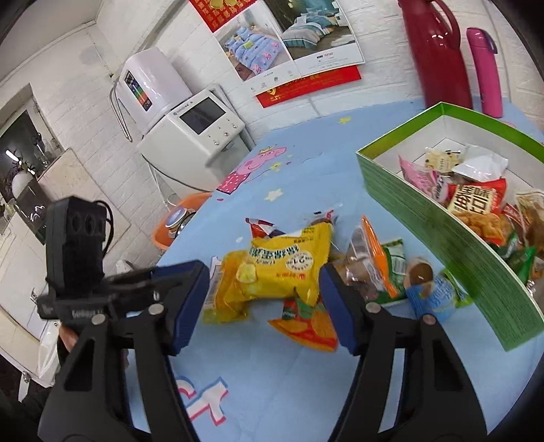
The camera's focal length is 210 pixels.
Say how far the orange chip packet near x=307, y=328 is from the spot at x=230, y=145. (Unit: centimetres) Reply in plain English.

It's about 68.1 centimetres.

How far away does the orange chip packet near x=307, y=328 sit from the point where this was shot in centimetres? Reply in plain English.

17.5 centimetres from the camera.

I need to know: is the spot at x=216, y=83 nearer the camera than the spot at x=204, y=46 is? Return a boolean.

false

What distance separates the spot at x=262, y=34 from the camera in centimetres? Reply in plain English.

I'd estimate 43.7 centimetres.

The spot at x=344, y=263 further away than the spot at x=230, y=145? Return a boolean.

false

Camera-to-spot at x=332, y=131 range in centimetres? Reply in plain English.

It's roughly 48.0 centimetres from the lens.

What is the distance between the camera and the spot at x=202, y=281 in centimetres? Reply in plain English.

Roughly 10.1 centimetres.

